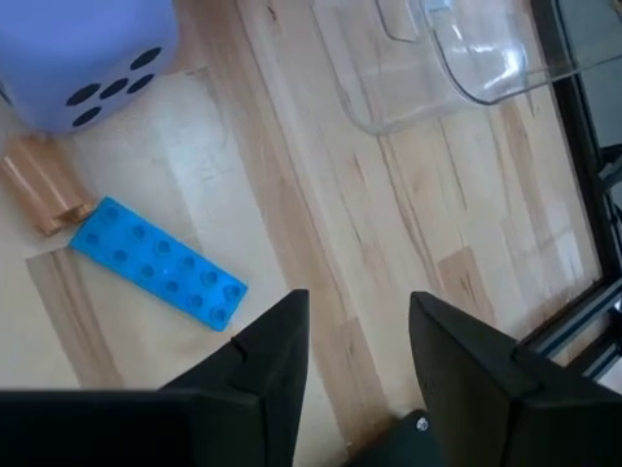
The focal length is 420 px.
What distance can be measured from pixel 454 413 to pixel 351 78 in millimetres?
284

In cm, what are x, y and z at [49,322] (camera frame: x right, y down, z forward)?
(-13.7, 4.7, 22.3)

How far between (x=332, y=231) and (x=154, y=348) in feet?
0.457

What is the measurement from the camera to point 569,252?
0.434 m

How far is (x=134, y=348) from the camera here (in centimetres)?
24.1

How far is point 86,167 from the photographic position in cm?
23.6

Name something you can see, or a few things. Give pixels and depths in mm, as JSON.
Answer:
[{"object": "flat blue brick", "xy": [160, 263], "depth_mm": 240}, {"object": "purple dotted die", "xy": [64, 46], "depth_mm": 163}]

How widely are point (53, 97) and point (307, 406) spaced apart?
23.2 cm

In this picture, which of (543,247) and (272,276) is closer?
(272,276)

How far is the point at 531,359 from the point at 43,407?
6.7cm

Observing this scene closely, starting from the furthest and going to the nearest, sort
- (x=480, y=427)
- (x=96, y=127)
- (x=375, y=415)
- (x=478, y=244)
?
1. (x=478, y=244)
2. (x=375, y=415)
3. (x=96, y=127)
4. (x=480, y=427)

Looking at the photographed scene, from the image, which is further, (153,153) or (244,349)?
(153,153)

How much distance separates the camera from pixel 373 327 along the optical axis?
317 mm

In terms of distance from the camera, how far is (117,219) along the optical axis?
23.0 cm

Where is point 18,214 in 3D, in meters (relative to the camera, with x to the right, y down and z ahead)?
(-0.150, -0.010, 0.220)

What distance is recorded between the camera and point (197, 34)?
269 millimetres

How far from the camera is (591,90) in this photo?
200.9cm

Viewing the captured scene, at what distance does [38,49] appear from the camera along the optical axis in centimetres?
15.9
